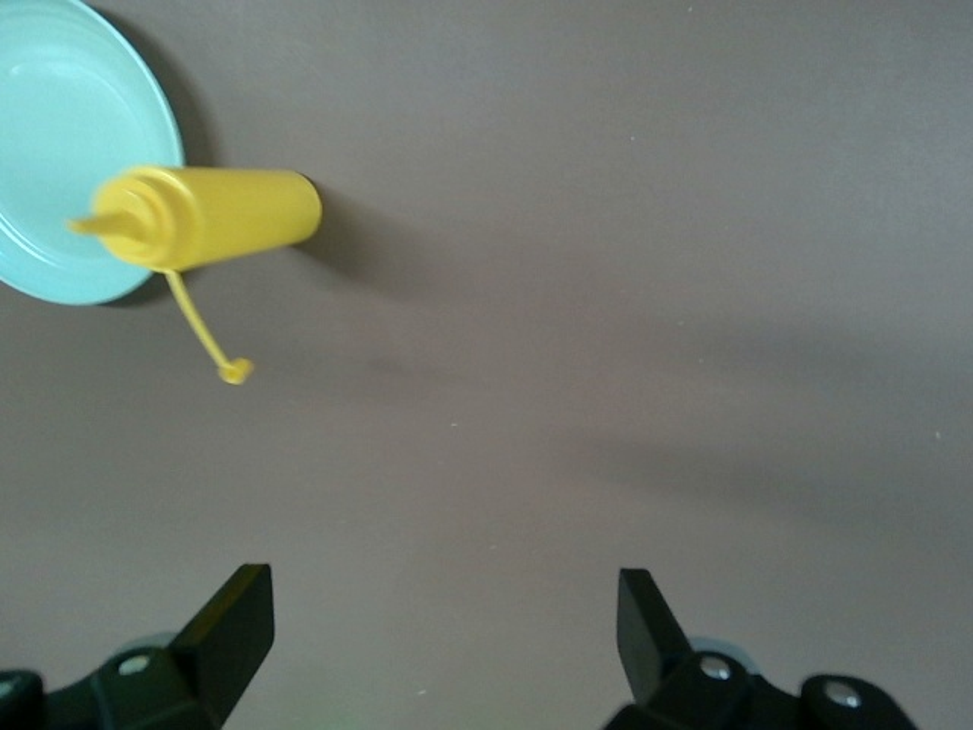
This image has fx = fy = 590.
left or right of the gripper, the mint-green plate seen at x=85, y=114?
Confirmed: left.
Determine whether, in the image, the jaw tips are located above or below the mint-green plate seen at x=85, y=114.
The jaw tips appear below the mint-green plate seen at x=85, y=114 in the image.
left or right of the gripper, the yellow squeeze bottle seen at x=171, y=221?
Confirmed: left.
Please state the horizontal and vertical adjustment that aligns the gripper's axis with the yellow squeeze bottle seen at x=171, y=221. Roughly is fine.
It's 13 centimeters left and 11 centimeters up.
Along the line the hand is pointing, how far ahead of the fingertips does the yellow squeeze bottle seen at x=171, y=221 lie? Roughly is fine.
Estimated 10 centimeters.
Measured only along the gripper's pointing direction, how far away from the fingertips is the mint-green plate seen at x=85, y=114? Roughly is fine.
About 25 centimeters.
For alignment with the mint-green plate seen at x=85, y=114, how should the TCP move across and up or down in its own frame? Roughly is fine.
Go 25 centimeters left and 20 centimeters up.
